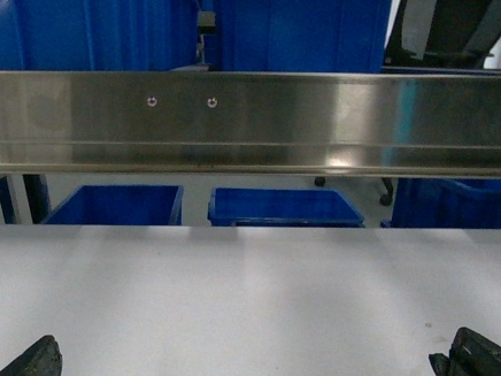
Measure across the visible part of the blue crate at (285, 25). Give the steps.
Actual size ≈ 32.2 cm
Opposite edges: (217, 25), (386, 25)
Size in pixels = 386 − 217 = 169 px
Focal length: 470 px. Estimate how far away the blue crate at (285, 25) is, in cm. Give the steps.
Depth = focal length × actual size ÷ size in pixels = 470 × 32.2 ÷ 169 = 89.6 cm
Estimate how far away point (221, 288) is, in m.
0.448
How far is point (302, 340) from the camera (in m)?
0.386
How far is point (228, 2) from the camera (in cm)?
87.5
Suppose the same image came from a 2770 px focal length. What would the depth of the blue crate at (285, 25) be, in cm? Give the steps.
Depth = focal length × actual size ÷ size in pixels = 2770 × 32.2 ÷ 169 = 527.8 cm
